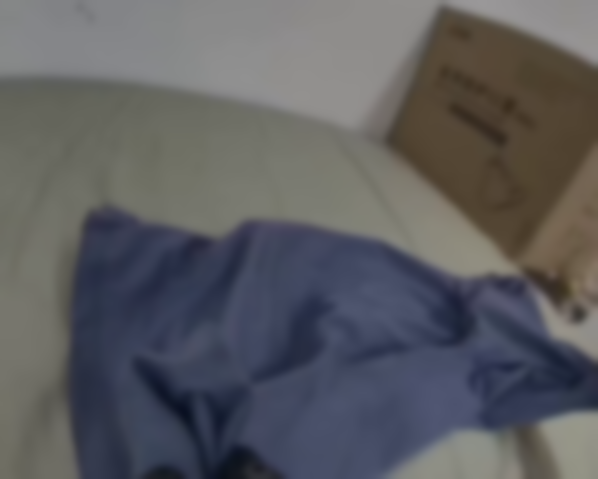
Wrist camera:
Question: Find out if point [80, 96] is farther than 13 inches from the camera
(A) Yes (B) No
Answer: A

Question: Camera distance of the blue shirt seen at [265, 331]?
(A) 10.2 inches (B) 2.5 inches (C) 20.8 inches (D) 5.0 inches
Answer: A

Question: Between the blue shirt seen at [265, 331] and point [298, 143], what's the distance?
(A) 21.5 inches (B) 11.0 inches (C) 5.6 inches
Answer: A

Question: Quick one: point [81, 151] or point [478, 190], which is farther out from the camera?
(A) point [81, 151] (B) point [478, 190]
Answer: B

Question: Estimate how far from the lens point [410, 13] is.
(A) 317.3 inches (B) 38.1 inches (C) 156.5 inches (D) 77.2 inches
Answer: B

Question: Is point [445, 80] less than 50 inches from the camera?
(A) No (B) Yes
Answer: B

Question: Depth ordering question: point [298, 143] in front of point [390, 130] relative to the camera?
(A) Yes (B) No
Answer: A

